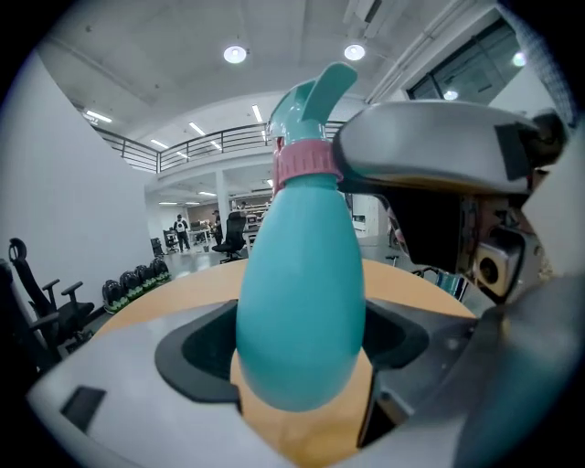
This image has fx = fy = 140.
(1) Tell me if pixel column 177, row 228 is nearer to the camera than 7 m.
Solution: yes
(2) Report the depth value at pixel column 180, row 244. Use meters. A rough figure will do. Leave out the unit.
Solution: 4.3
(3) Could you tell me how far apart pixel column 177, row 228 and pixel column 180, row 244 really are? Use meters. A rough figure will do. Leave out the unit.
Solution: 0.6
